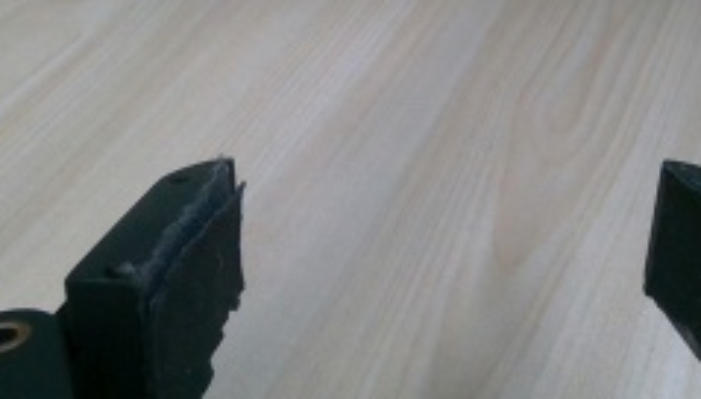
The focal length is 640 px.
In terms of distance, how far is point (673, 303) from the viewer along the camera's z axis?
92 millimetres

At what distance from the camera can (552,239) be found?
0.561ft

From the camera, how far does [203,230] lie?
82mm

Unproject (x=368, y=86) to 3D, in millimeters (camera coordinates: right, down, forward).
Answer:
(6, -36, 204)

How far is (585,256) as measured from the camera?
168 mm

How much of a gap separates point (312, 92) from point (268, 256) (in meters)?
0.060

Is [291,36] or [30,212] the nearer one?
[30,212]

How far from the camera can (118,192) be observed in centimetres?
18.5

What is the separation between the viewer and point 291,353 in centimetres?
15.7

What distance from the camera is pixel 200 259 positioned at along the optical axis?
8.1cm

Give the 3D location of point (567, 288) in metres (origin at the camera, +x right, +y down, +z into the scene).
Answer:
(0.056, 0.023, 0.162)

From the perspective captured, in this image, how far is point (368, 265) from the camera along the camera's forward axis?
0.553 ft

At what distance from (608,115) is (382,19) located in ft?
0.275

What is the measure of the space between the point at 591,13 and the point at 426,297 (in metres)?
0.128

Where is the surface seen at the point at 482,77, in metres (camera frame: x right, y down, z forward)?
(0.043, -0.040, 0.205)

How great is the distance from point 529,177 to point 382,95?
0.175 feet

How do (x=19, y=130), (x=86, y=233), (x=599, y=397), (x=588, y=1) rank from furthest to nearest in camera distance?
(x=588, y=1), (x=19, y=130), (x=86, y=233), (x=599, y=397)

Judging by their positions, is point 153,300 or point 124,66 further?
point 124,66

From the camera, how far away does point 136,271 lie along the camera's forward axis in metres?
0.069

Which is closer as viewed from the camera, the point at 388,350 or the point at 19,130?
the point at 388,350

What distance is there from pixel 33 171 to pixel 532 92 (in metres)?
0.153

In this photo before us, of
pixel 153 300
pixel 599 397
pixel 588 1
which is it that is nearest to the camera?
pixel 153 300

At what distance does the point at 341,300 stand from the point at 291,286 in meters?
0.014
